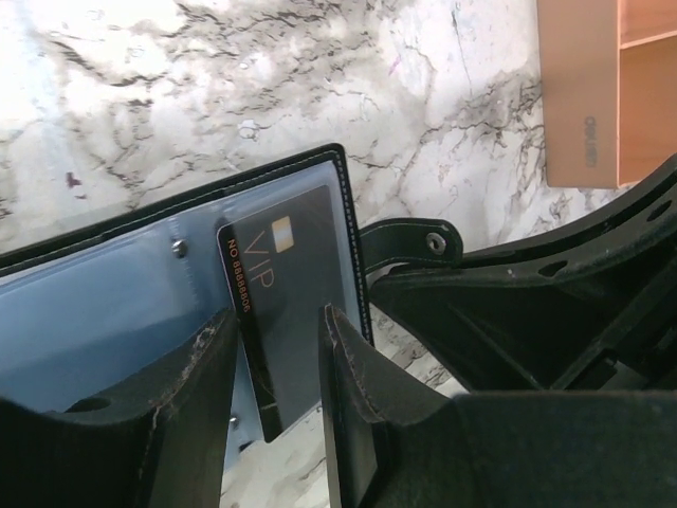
Query: From the camera, how far is pixel x=324, y=184?
[1] 395 millimeters
[2] 261 millimeters
[3] 115 millimeters
[4] 173 millimeters
Result: 4
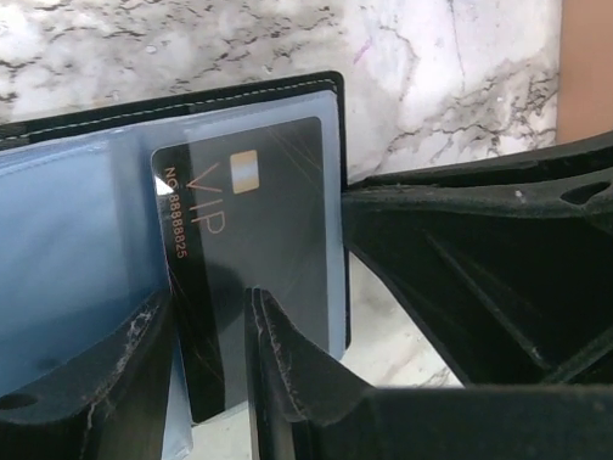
Query: From the camera, how far is pixel x=185, y=349?
[1] 149 millimeters
[2] 222 millimeters
Result: 1
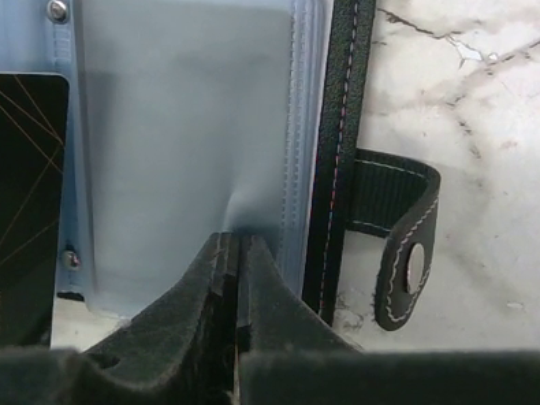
Query: From the camera, how far is pixel x=345, y=69?
[1] 132 millimeters
[2] 64 millimeters
Result: 1
